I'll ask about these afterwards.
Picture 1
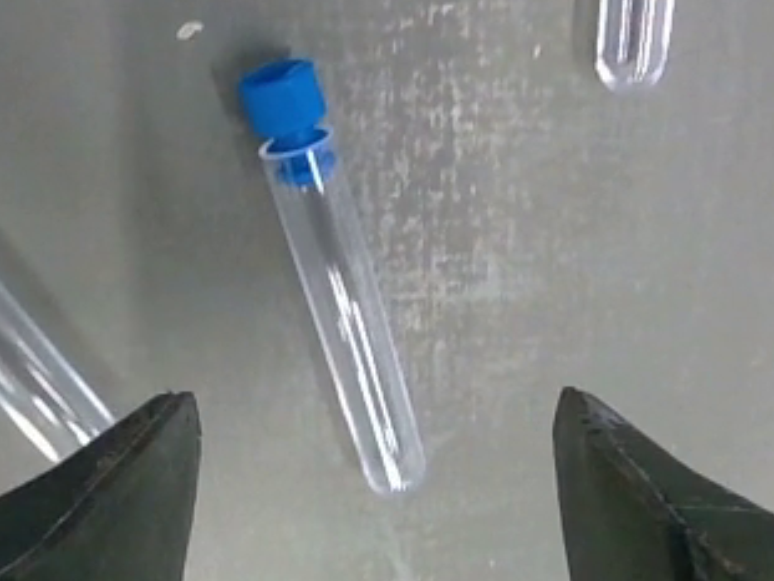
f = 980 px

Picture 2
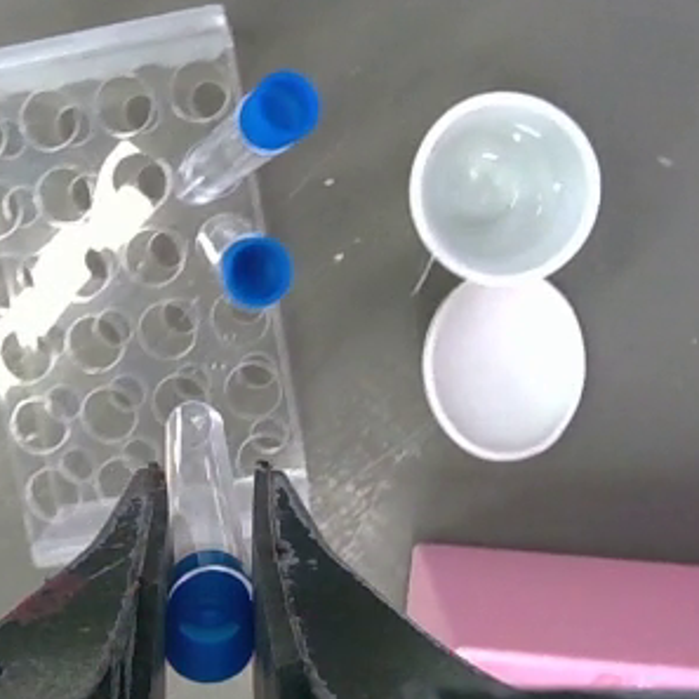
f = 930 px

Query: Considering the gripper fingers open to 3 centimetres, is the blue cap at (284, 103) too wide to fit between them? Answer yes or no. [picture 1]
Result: No
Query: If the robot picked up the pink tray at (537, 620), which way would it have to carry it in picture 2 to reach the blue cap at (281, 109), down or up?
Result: Up
